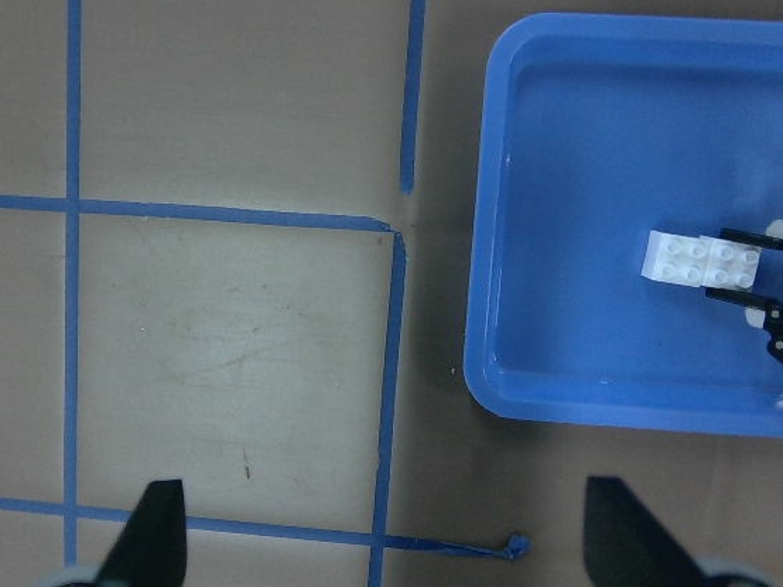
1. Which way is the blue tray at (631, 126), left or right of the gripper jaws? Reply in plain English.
I'd say right.
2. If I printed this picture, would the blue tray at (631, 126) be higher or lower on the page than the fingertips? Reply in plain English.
The blue tray at (631, 126) is higher in the picture.
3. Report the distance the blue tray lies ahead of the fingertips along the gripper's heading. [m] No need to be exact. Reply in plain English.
About 0.30 m.
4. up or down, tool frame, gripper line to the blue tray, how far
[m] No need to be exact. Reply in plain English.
Target offset 0.11 m up.
